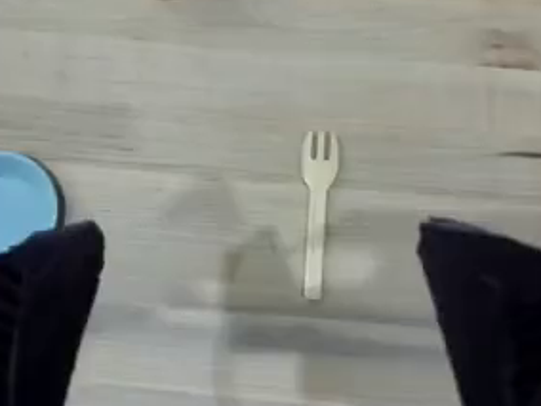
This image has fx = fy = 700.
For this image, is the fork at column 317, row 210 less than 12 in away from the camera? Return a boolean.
false
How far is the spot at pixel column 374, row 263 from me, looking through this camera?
18.6 in
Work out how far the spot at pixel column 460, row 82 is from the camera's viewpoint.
18.8 in
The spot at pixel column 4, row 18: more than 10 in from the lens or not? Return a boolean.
true
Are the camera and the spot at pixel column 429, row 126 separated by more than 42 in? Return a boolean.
false
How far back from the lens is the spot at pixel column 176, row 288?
18.6 in
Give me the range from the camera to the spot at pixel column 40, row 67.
19.0 in
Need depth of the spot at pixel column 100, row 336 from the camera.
18.5 in
